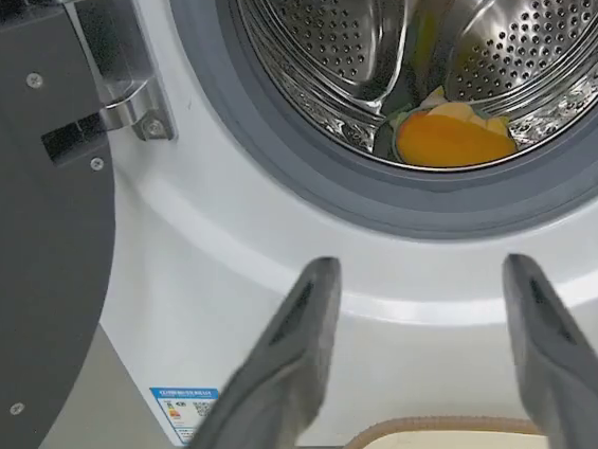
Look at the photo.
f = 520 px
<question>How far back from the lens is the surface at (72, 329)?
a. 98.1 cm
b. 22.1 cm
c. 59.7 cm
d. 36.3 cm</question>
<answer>d. 36.3 cm</answer>
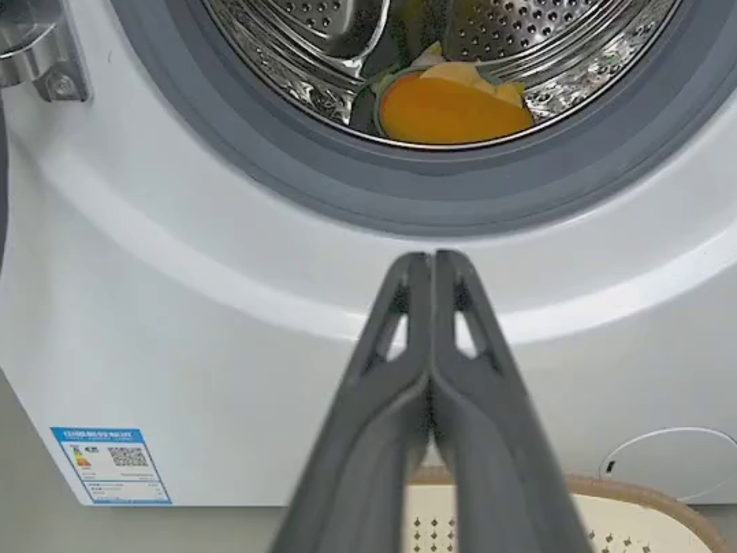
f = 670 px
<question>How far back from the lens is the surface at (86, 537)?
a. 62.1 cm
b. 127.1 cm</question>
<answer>a. 62.1 cm</answer>
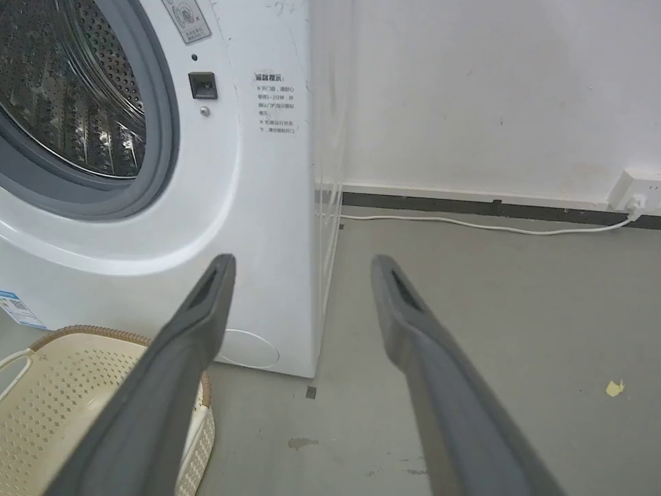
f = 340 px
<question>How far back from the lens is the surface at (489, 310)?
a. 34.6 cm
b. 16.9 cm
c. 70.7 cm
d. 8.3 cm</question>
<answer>c. 70.7 cm</answer>
